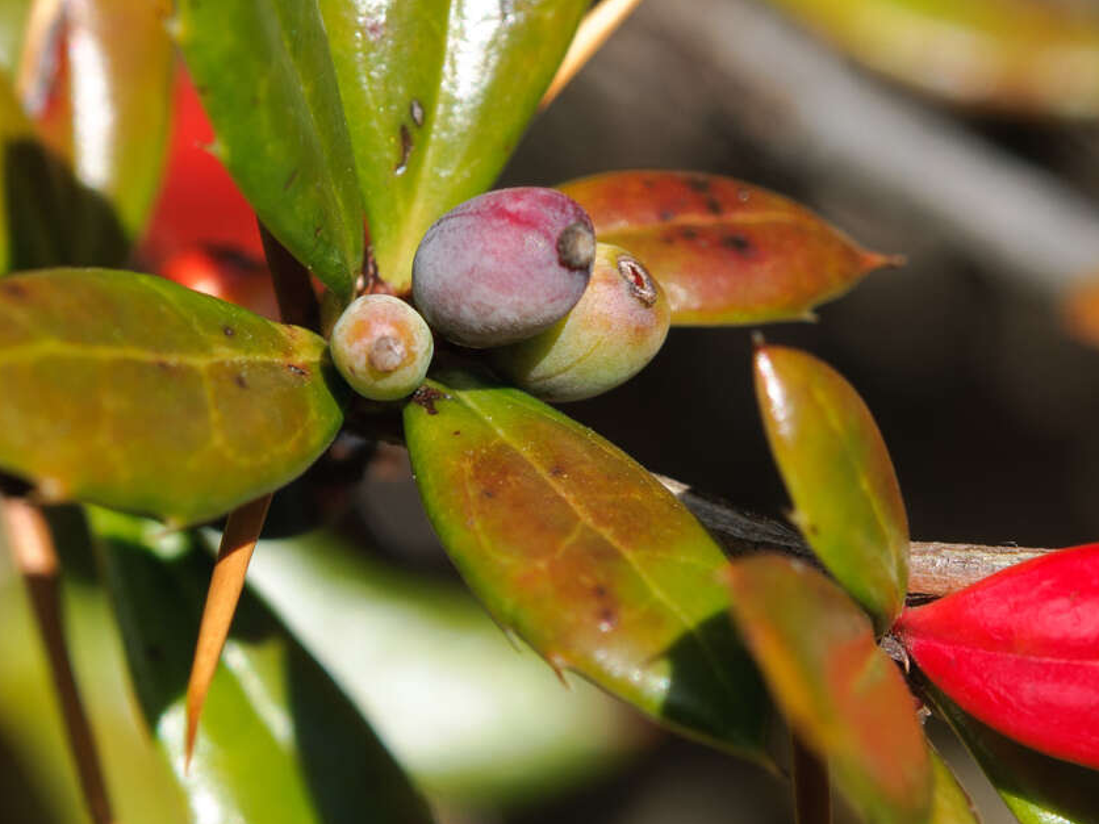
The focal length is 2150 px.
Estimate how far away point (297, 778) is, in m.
0.100
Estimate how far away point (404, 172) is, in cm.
8.7
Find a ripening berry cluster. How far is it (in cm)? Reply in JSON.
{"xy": [509, 304], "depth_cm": 7.8}
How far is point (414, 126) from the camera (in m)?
0.087
